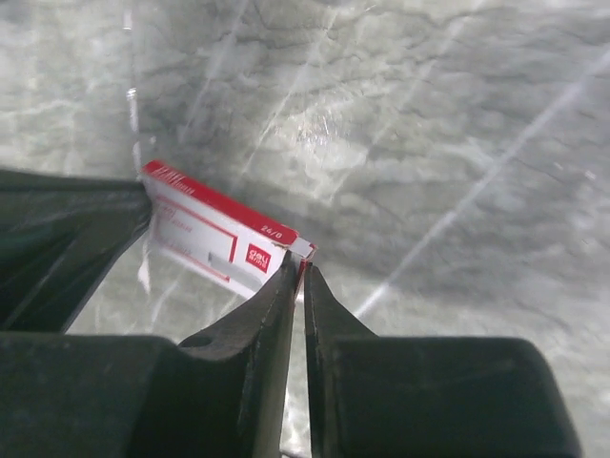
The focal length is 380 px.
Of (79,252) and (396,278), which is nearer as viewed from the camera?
(79,252)

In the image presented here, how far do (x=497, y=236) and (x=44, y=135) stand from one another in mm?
204

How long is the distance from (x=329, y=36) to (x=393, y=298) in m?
0.108

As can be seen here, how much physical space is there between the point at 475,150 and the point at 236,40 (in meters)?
0.092

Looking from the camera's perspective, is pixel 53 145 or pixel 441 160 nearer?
pixel 441 160

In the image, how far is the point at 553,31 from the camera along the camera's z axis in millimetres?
108

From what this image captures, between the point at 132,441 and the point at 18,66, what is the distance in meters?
0.187

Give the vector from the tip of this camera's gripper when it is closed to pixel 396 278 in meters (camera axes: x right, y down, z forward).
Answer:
(0.042, 0.004, 0.012)

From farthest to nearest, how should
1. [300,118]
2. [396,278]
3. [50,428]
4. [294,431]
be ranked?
1. [294,431]
2. [396,278]
3. [300,118]
4. [50,428]

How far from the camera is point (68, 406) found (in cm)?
3.0

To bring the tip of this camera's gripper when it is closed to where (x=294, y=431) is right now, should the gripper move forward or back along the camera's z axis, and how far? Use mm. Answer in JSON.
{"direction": "forward", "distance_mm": 85}

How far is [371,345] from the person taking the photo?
3.7cm

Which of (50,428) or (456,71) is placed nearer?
(50,428)

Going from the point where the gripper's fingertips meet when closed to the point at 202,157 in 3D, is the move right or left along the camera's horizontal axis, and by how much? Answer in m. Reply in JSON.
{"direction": "left", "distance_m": 0.041}

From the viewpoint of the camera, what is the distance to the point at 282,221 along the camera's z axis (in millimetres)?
163

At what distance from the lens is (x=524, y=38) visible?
0.363 feet

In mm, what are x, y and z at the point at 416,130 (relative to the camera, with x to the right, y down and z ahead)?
(36, -34, 131)

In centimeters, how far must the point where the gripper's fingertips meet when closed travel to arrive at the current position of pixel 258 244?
2.0

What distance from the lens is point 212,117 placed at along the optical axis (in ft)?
0.486

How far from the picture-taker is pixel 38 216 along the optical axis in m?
0.112

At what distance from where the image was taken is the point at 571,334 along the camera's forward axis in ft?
0.500

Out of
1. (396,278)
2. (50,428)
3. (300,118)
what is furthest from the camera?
(396,278)

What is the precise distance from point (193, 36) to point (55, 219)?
0.260ft

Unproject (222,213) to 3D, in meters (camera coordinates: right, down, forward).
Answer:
(-0.034, -0.005, 0.144)

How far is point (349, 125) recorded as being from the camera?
0.446ft

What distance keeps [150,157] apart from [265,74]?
2.63 inches

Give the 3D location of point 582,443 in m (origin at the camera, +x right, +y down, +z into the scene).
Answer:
(0.021, 0.016, 0.028)
